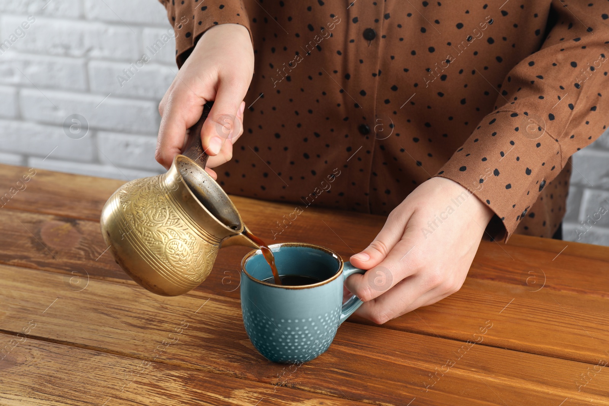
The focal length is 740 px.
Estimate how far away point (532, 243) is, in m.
0.805
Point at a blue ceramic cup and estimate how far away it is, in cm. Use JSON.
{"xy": [295, 305], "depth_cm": 56.8}
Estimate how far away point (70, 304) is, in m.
0.662
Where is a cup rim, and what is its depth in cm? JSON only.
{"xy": [295, 244], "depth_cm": 63.5}
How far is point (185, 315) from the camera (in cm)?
65.3
